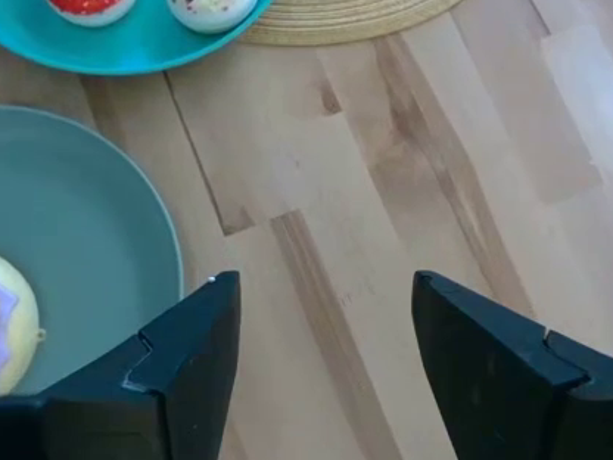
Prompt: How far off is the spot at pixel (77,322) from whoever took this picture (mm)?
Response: Roughly 238 millimetres from the viewpoint.

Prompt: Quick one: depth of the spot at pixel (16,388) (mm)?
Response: The camera is 230 millimetres from the spot at pixel (16,388).

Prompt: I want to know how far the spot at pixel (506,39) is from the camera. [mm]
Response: Looks like 296 millimetres.

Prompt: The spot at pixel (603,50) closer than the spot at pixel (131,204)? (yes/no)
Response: no

